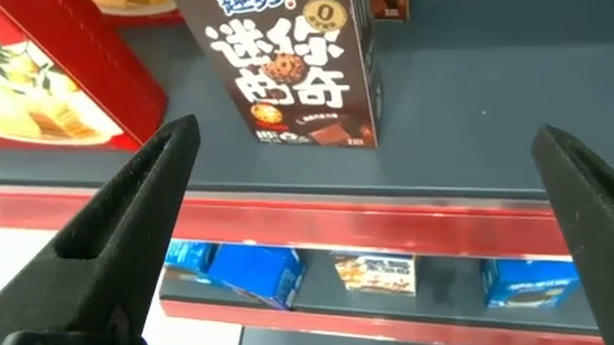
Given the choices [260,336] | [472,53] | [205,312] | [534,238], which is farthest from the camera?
[260,336]

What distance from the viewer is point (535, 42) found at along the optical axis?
315 millimetres

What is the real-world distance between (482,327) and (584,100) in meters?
0.44

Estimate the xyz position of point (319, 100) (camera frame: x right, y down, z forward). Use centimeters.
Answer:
(0.8, -4.3, 25.9)

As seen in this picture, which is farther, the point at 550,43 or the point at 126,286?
the point at 550,43

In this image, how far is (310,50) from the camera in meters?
0.22

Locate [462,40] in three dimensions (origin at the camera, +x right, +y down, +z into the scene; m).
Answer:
(0.124, -0.105, 0.332)

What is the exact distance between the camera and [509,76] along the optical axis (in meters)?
0.30

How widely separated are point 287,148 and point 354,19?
132 millimetres

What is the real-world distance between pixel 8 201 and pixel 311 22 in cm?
31.0

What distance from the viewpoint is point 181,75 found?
1.243ft

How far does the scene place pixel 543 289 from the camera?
53.2cm

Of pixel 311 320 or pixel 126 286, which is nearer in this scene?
pixel 126 286

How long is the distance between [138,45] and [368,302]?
1.597 feet

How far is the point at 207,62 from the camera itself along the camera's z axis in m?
0.38

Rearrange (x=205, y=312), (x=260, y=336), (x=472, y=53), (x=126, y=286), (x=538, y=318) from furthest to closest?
(x=260, y=336), (x=205, y=312), (x=538, y=318), (x=472, y=53), (x=126, y=286)

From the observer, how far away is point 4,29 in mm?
235

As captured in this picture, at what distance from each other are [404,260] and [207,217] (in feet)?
0.99

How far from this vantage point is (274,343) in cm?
87.2

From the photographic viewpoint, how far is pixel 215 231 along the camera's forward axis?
32.6 cm

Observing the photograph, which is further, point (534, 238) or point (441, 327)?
point (441, 327)

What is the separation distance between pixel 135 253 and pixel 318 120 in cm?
19.8

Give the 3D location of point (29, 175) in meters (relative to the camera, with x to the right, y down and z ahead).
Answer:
(-0.224, 0.002, 0.361)
